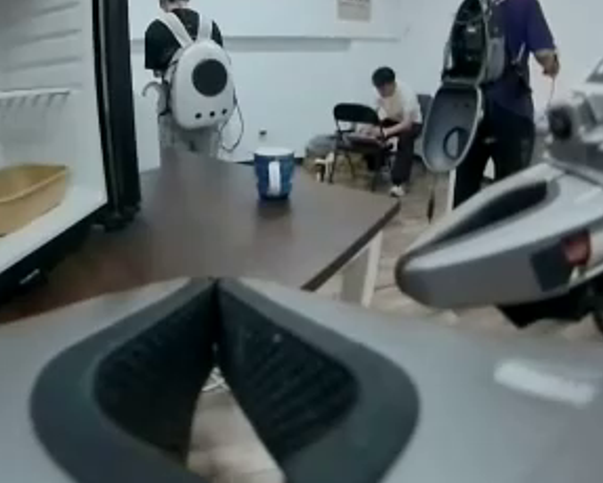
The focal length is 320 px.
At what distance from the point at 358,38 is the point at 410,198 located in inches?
77.83

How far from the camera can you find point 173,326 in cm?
9.2

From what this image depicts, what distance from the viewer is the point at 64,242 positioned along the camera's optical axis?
343 mm

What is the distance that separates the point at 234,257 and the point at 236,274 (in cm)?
4.0

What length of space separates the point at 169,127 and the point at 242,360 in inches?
62.28

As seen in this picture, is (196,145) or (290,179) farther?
(196,145)

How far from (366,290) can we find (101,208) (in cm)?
52.5

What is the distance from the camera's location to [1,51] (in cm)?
28.9

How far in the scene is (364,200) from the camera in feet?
2.052

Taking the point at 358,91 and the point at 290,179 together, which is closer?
the point at 290,179

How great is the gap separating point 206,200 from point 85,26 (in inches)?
14.93

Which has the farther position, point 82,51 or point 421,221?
point 421,221

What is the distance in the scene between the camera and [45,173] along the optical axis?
377 millimetres

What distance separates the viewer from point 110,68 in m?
0.341

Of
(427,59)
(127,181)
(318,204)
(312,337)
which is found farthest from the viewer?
(427,59)

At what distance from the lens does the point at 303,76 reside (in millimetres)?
3228

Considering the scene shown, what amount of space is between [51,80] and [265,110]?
10.366 ft

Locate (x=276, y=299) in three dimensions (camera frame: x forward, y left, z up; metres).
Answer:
(0.104, 0.007, -0.018)

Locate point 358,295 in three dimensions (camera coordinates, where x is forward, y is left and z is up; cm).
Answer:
(69.8, -11.5, -11.0)

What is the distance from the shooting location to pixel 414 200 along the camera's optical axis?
2.784 metres

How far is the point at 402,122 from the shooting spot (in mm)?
2717

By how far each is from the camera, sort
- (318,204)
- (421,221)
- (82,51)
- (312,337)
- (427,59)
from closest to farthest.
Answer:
(312,337) < (82,51) < (318,204) < (421,221) < (427,59)

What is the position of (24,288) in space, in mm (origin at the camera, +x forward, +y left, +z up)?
(289, 302, -81)
